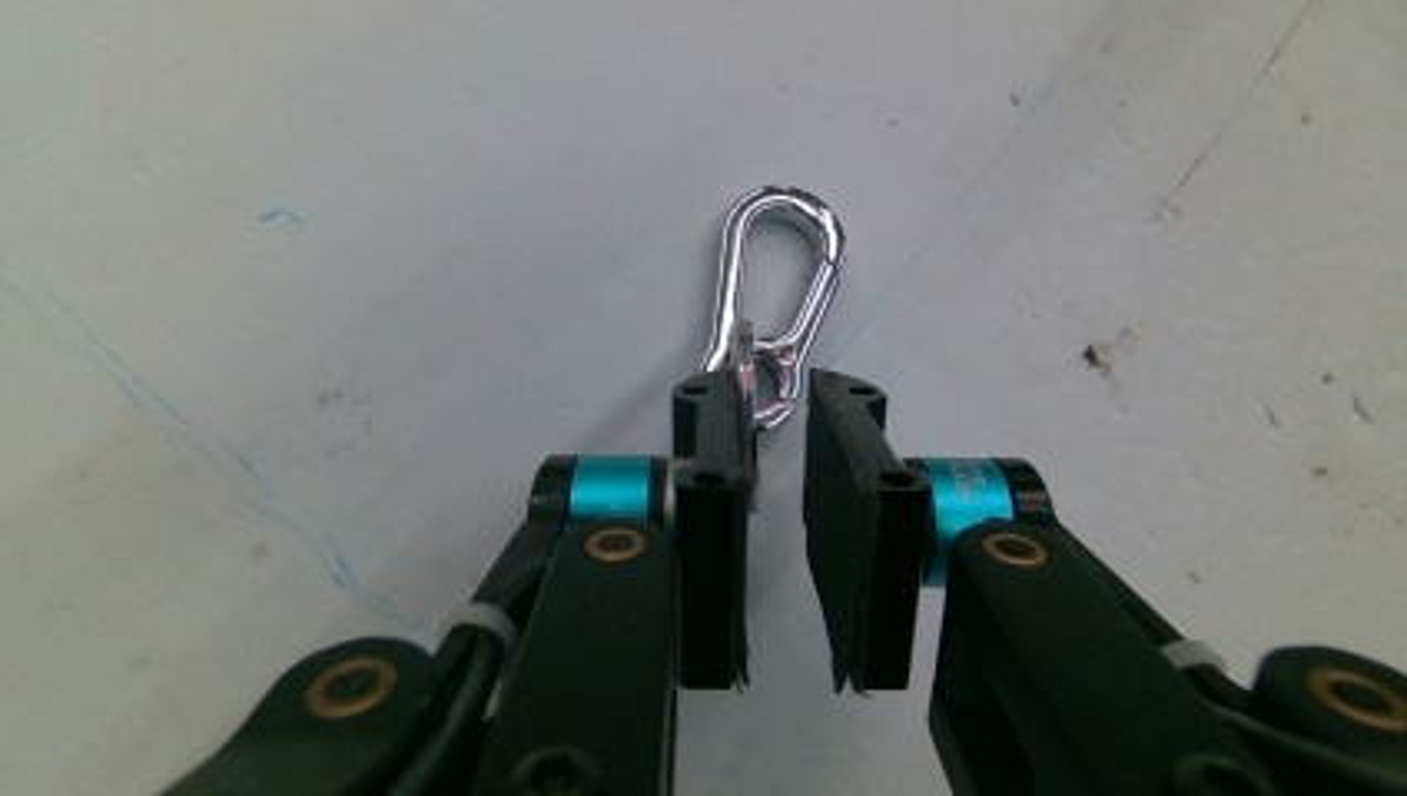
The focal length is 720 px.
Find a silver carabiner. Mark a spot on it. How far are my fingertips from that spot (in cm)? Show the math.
Where the fingertips would meet: pixel (764, 445), depth ≈ 11.4 cm
Silver carabiner: pixel (788, 207), depth ≈ 13.9 cm
Forward = object depth − fingertip depth = 13.9 − 11.4 = 2.5 cm
Right of the fingertips ≈ 0.7 cm
Down from the fingertips ≈ -4.4 cm
Distance = √(forward² + right² + down²) = √(2.5² + 0.7² + (-4.4)²) = 5.1 cm
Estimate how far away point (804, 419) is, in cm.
11.6
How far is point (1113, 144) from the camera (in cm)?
15.4
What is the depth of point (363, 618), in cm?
11.3
